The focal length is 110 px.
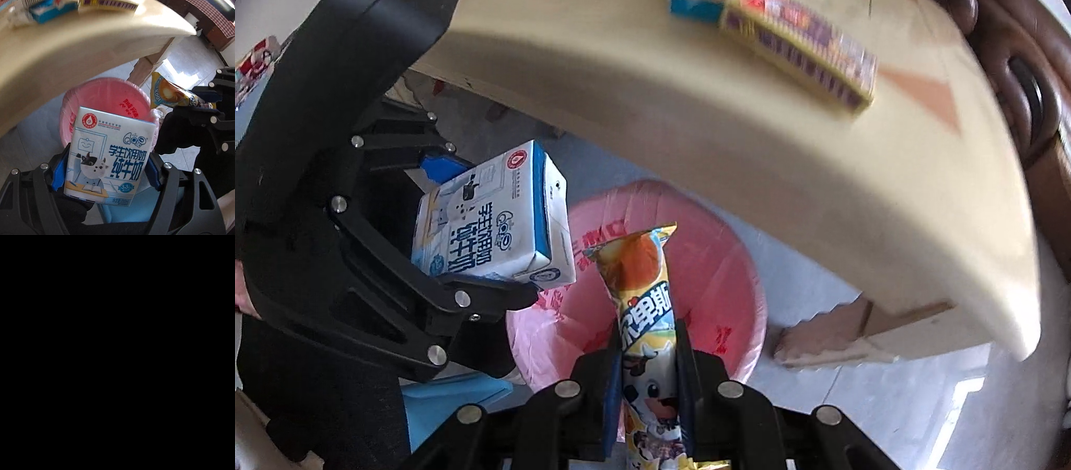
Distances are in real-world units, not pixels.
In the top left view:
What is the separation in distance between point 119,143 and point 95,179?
3.5 centimetres

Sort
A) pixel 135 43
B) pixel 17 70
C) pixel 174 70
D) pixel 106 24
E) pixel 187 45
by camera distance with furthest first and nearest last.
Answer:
pixel 187 45 > pixel 174 70 > pixel 135 43 > pixel 106 24 > pixel 17 70

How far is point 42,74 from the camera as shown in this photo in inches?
3.54

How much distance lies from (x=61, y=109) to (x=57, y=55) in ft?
0.641

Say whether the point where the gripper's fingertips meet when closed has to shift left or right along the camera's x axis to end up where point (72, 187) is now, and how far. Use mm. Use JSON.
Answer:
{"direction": "left", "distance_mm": 23}

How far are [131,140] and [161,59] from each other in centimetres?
32.9

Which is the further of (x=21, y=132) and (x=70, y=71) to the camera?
(x=21, y=132)

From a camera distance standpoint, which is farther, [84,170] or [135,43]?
[135,43]

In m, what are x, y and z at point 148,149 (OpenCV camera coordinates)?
(0.024, 0.025, 0.083)

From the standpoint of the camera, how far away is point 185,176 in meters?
0.067

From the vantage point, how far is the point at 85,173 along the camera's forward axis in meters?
0.076

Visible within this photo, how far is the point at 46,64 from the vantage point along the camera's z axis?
82 mm

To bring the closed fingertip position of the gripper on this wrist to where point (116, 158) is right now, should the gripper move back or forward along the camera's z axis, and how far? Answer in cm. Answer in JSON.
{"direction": "back", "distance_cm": 5.1}

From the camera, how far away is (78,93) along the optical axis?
0.885 ft

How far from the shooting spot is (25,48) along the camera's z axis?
0.070 meters

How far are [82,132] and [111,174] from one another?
3.9 centimetres

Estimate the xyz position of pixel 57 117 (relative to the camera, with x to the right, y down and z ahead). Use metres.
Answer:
(-0.297, -0.003, 0.499)

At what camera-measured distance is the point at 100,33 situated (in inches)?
3.65

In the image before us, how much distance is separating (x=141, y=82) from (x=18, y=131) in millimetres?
676

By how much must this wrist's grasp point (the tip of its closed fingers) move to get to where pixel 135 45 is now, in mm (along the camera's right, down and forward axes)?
(44, -147, 18)

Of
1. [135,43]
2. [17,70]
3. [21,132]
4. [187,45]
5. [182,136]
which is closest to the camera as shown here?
[17,70]

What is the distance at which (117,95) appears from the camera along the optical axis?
338 mm

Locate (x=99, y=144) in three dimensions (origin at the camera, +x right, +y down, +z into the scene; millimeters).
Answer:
(-13, 19, 78)

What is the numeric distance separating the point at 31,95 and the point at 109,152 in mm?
114

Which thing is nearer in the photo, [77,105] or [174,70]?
[77,105]

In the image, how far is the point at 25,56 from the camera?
0.069 metres

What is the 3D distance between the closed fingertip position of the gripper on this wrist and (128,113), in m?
0.266
